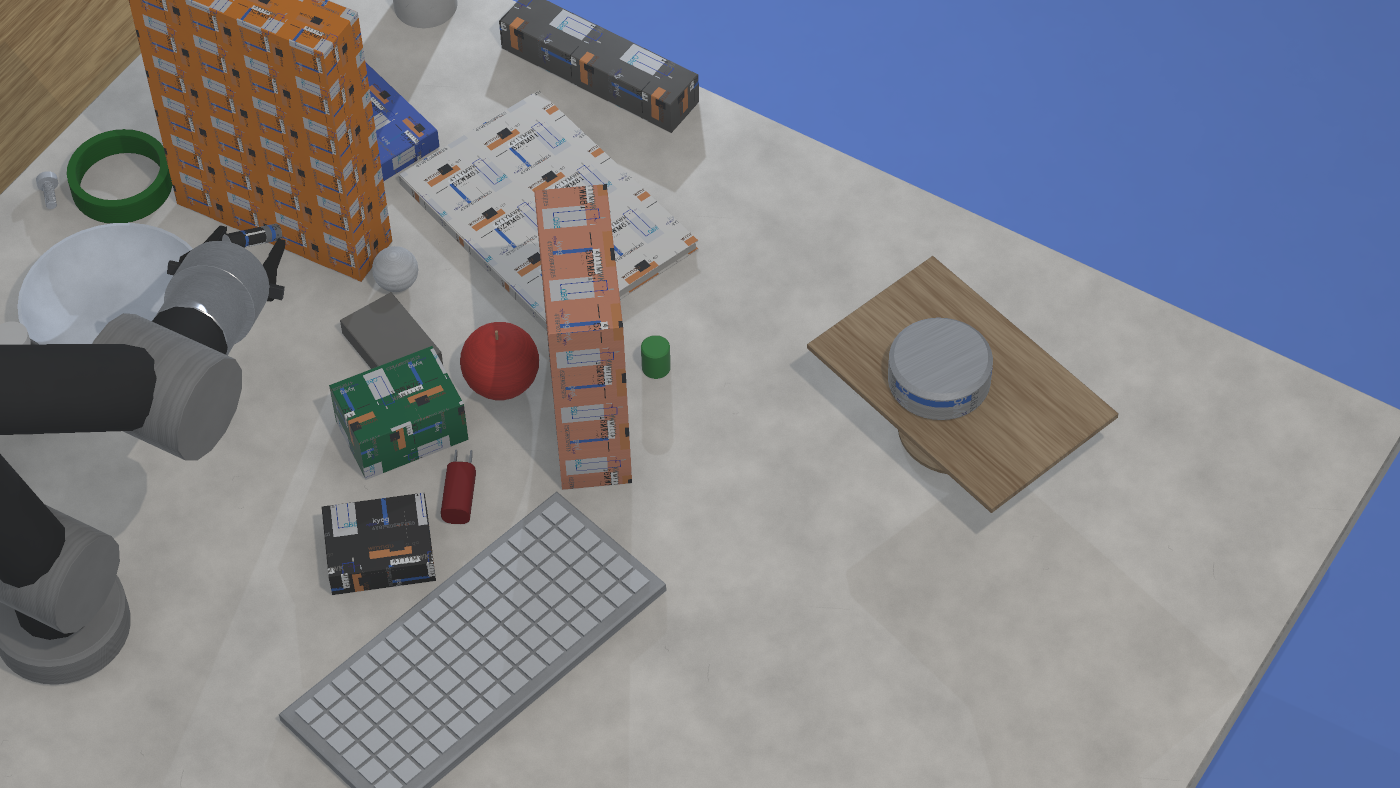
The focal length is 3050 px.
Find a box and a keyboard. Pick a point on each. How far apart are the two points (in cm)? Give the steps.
Box: at (385, 332), depth ≈ 262.2 cm
Keyboard: at (473, 652), depth ≈ 243.4 cm
Offset across the image ≈ 27.4 cm
Depth offset = 262.2 - 243.4 = 18.8 cm
Total distance = sqrt(offset across the image^2 + depth offset^2) = sqrt(27.4^2 + 18.8^2) = 33.2 cm
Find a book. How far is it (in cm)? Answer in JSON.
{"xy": [501, 206], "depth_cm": 271.4}
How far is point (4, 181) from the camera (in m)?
3.201
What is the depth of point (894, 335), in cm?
254.8
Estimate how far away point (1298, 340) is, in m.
3.426
